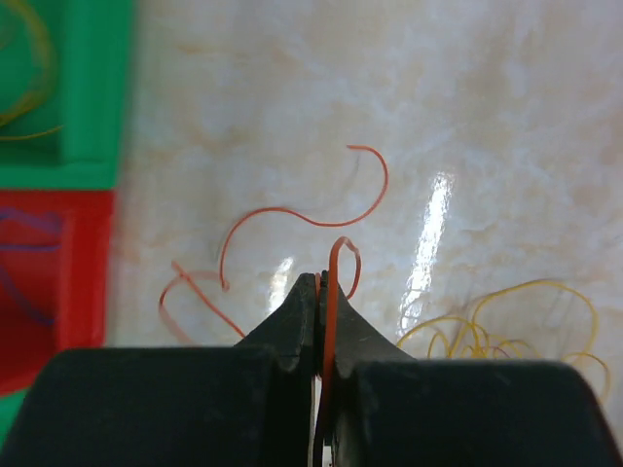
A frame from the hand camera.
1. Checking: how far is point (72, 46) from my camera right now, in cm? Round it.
Approximately 19 cm.
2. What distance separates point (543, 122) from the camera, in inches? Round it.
About 10 in.
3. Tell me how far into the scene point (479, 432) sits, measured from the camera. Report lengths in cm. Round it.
Point (479, 432) sits about 3 cm away.
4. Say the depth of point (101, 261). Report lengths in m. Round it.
It's roughly 0.24 m from the lens.
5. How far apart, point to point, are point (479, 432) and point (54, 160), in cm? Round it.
About 25 cm, straight-line.
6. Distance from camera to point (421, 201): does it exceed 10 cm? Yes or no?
yes
